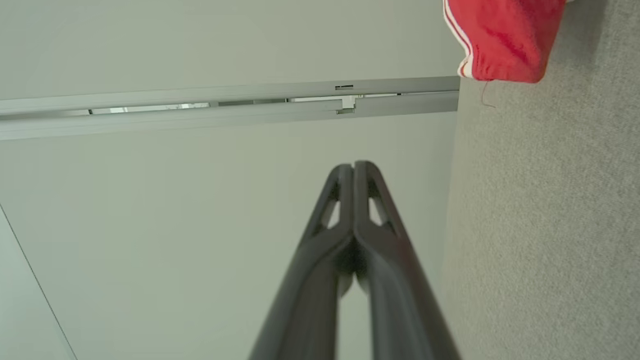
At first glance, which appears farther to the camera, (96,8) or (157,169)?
(157,169)

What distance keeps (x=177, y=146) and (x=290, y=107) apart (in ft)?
0.484

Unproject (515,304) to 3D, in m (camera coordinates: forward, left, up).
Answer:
(0.286, -0.138, -0.087)

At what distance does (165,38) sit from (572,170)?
1.353ft

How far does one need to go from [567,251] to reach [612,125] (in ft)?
0.251

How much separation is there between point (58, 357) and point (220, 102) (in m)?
0.575

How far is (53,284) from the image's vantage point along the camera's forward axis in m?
0.645

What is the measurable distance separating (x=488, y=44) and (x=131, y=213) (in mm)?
520

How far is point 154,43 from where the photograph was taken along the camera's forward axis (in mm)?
442

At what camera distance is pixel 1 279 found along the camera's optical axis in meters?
0.628

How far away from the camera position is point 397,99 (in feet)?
1.717

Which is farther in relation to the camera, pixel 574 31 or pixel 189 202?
pixel 189 202

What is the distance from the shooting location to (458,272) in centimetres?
43.2

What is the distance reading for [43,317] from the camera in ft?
2.208

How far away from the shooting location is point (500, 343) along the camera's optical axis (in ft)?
1.082

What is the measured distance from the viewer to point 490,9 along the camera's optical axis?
6.62 inches

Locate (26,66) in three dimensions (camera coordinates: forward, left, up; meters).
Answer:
(0.452, 0.329, 0.127)

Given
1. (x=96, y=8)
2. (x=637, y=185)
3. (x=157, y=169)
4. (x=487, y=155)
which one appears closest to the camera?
(x=637, y=185)

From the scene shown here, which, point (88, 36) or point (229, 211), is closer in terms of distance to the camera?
point (88, 36)

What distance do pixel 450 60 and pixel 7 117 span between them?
1.782 feet

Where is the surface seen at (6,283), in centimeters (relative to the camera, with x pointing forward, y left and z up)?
(63.1, 47.0, -15.4)

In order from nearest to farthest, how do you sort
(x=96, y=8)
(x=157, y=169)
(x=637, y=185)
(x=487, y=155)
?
(x=637, y=185)
(x=487, y=155)
(x=96, y=8)
(x=157, y=169)

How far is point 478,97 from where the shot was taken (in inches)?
11.86
